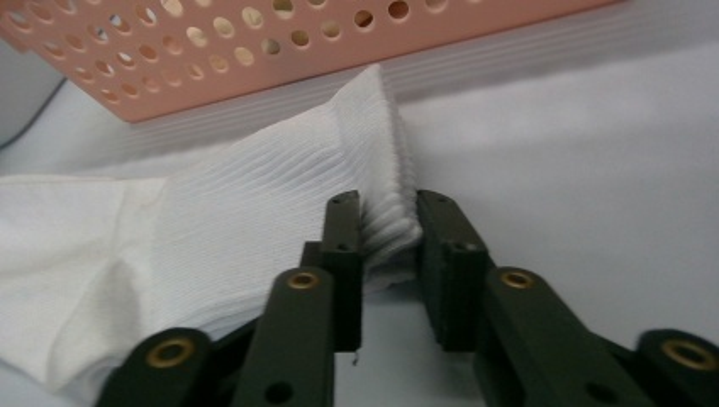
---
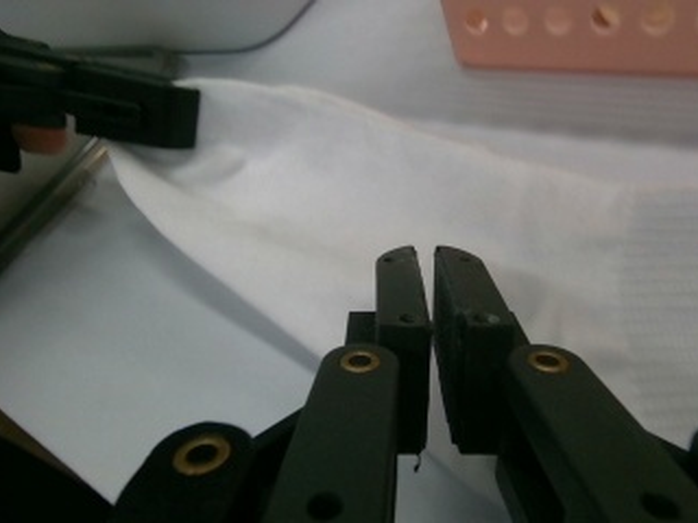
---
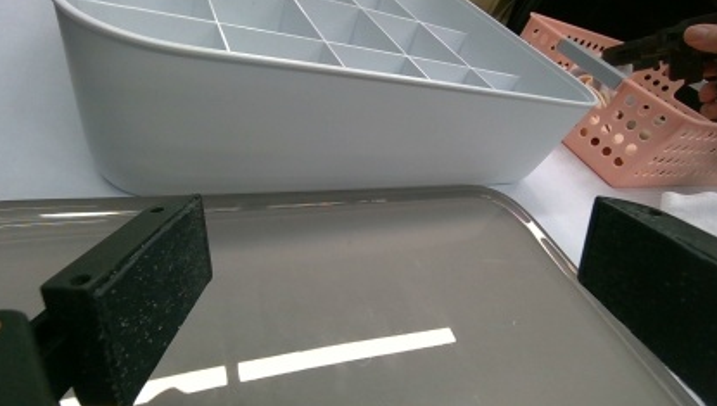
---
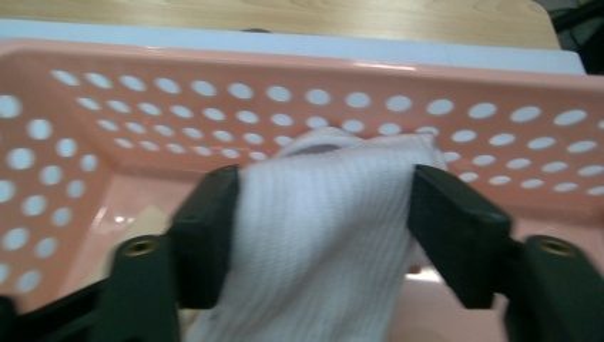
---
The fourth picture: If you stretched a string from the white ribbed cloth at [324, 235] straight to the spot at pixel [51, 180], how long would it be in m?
approximately 0.135 m
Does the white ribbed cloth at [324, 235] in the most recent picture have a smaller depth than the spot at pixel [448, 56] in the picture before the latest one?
yep
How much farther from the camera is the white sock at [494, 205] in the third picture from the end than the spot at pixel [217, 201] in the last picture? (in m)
0.049 m
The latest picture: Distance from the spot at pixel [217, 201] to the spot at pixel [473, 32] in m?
approximately 0.274 m
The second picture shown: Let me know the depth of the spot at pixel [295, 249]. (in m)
approximately 0.155 m
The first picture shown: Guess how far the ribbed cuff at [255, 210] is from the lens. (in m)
approximately 0.133 m
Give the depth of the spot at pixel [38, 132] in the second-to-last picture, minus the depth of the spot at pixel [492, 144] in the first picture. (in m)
0.050 m
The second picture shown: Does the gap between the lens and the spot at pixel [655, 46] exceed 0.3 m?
nope
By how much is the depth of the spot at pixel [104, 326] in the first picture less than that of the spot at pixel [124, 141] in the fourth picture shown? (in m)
0.050 m
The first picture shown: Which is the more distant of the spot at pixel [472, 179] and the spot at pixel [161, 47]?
the spot at pixel [161, 47]
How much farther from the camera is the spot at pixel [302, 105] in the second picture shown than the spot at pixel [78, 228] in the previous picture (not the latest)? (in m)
0.030 m
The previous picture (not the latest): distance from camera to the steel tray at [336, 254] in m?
approximately 0.183 m
